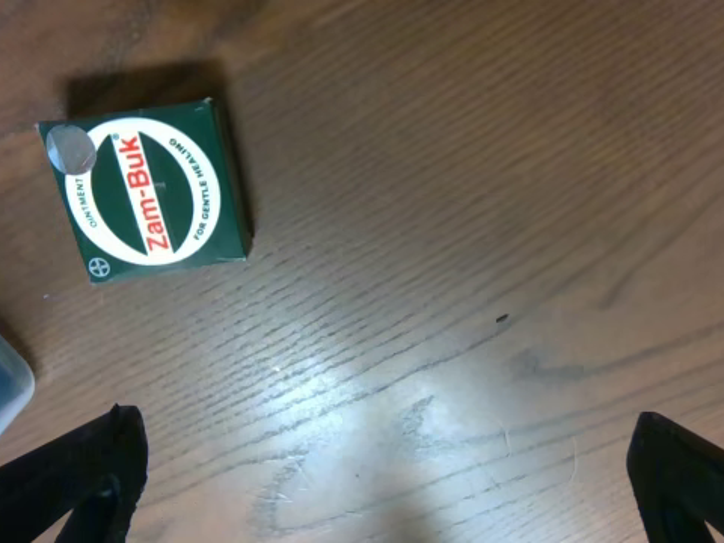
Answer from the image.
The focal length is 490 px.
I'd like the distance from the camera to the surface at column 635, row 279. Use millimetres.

244

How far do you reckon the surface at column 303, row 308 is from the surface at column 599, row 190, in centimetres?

15.1

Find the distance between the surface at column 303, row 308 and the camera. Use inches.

9.3

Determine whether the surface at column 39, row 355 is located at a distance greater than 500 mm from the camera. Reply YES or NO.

NO.

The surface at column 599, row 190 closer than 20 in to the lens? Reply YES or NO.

YES.

